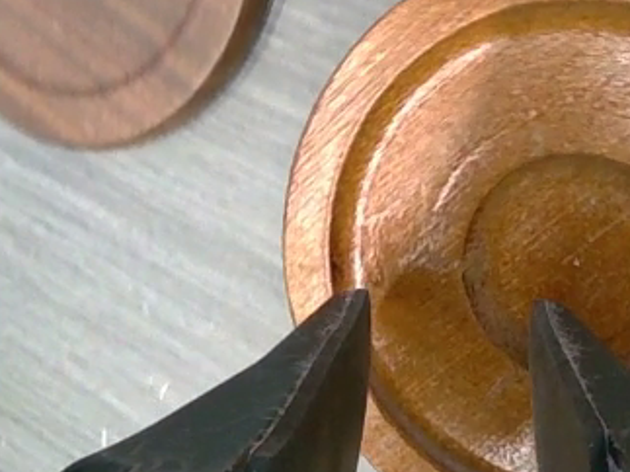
Q1. what depth is the spot at pixel (513,211) at
Answer in cm. Number only.
A1. 14.4

Q2. Depth of the spot at pixel (371,225) from the viewer? Answer in cm. Number only.
A2. 15.4

Q3. Where along the depth axis is the spot at pixel (238,420), counting from the camera? Answer in cm. Number only.
A3. 9.3

Q4. If I'm looking through this camera, how far away is the spot at pixel (252,26)? Answer in cm. Number only.
A4. 16.7

Q5. what is distance of the spot at pixel (498,342) to the camera
Answer in cm. Number only.
A5. 14.9

Q6. Quick one: depth of the spot at pixel (457,108)? Answer in cm. Number only.
A6. 14.4

Q7. What's the z-distance of the spot at pixel (12,192) from the camera? Answer in cm. Number only.
A7. 21.0

